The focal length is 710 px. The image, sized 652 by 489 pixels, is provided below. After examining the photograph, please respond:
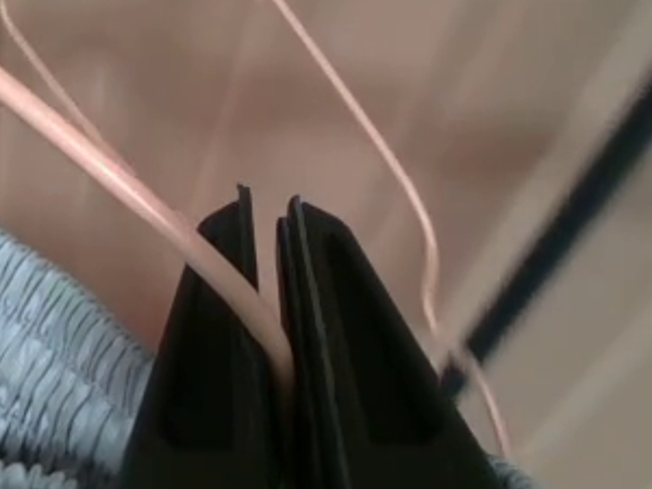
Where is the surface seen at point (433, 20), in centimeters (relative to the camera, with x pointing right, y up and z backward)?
(8.4, 18.0, -59.2)

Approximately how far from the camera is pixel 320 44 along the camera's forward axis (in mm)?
583

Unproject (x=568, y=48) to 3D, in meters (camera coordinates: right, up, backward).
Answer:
(0.204, 0.167, -0.643)

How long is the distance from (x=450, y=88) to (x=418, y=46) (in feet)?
0.19

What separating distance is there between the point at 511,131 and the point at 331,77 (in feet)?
0.62

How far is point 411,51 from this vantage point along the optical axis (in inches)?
23.90

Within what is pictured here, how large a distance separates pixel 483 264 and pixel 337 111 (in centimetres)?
27.7

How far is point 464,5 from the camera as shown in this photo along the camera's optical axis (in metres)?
0.59

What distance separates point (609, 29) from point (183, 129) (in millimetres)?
371

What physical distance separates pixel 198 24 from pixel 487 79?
25.9 cm

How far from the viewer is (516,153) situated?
708 mm

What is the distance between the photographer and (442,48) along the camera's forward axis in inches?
24.14

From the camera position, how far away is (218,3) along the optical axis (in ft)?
1.79

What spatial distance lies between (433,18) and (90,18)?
0.27 m

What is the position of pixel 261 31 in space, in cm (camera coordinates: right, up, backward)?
(-5.2, 17.0, -56.7)

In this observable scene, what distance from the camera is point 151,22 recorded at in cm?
54.5

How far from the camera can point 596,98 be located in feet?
2.26

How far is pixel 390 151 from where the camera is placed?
679 millimetres
